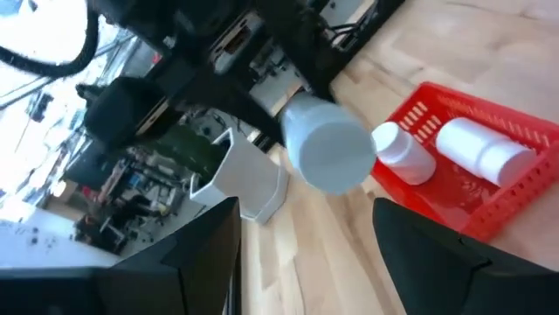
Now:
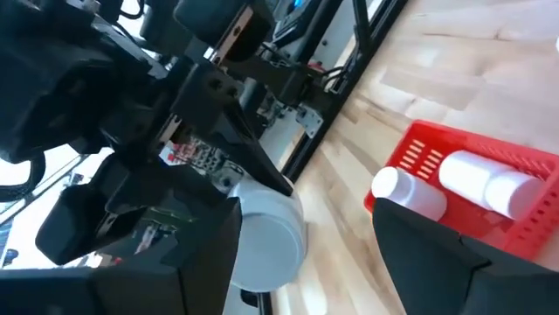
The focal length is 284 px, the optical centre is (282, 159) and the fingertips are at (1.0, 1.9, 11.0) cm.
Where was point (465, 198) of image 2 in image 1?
[456, 163]
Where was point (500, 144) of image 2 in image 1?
[505, 113]
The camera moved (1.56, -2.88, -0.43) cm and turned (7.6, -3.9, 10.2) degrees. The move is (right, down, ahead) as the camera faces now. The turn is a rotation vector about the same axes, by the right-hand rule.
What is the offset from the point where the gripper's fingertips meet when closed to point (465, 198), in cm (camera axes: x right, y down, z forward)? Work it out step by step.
Same point in image 1: (456, 163)
Lens distortion: small
Corrected for the turn = (456, 163) rotated by (-7.6, 3.9, -10.2) degrees = (486, 167)
Shift in y = 167 - 198 = -31 px
Pixels from centre = 167 - 159 = 8 px
Depth = (focal length * move down - pixels from centre * move ahead) / shift = (284 * (-2.88) - 8 * (-0.43)) / (-31) = (-817.92 - (-3.44)) / (-31) = -814.48 / (-31) = 26.3 cm
Right of the camera: about 17.2 cm
Down from the camera: about 3.6 cm
From the fingertips = (right, down, depth) - fingertips = (17.2, 3.6, 26.3) - (1.0, 1.9, 11.0) = (16.2, 1.7, 15.3) cm
Would the fingertips close on that exact spot? no
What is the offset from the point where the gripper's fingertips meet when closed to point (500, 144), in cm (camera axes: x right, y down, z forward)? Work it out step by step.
Same point in image 1: (505, 113)
Lens distortion: small
Corrected for the turn = (505, 113) rotated by (-7.6, 3.9, -10.2) degrees = (523, 108)
Shift in y = 108 - 144 = -36 px
Pixels from centre = 108 - 159 = -51 px
Depth = (focal length * move down - pixels from centre * move ahead) / shift = (284 * (-2.88) - (-51) * (-0.43)) / (-36) = (-817.92 - 21.93) / (-36) = -839.85 / (-36) = 23.3 cm
Right of the camera: about 18.1 cm
Down from the camera: about -1.3 cm
From the fingertips = (right, down, depth) - fingertips = (18.1, -1.3, 23.3) - (1.0, 1.9, 11.0) = (17.1, -3.2, 12.3) cm
Would the fingertips close on that exact spot? no
